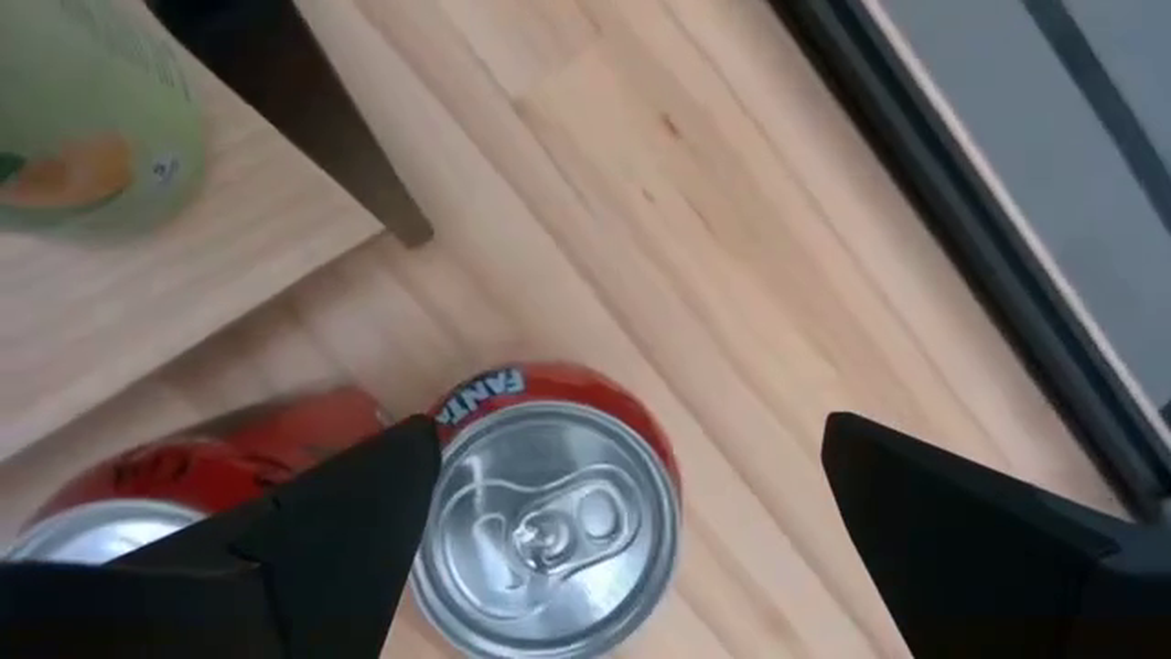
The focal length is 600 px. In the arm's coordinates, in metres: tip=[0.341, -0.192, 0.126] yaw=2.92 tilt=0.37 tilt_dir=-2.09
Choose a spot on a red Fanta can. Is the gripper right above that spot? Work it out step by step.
Red Fanta can: at (540, 504)
Spot straight below the gripper: (629, 425)
Gap right in the image ≈ -0.017 m
Gap up in the image ≈ -0.015 m
Image right, in the arm's axes = (cos(yaw), sin(yaw)) = (cos(2.92), sin(2.92)) = (-0.976, 0.220)
Image up, in the arm's axes = (-sin(yaw), cos(yaw)) = (-0.220, -0.976)
Move = gap right × image right + gap up × image up = -0.017 × (-0.976, 0.220) + (-0.015) × (-0.220, -0.976) = (0.020, 0.011) m
Goal = tip + move = (0.341, -0.192) + (0.020, 0.011) = (0.361, -0.181) m
Length of the move = √(0.020² + 0.011²) = 0.023 m
Lined up (within 0.02 m)? 0.023 ≥ 0.02, so no
